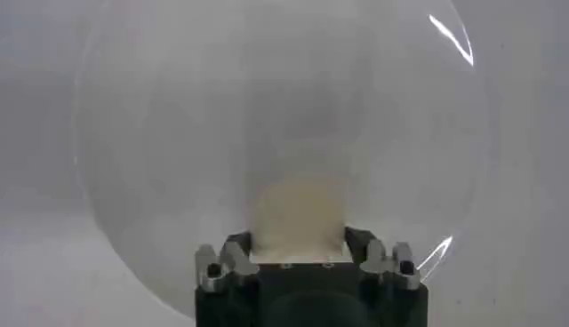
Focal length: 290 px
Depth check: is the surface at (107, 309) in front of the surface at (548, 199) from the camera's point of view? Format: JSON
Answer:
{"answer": true}
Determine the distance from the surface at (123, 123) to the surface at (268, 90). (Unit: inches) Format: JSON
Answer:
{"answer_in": 4.2}
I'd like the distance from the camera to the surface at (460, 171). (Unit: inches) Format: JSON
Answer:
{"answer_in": 10.2}
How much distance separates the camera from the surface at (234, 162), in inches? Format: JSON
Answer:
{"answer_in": 8.8}
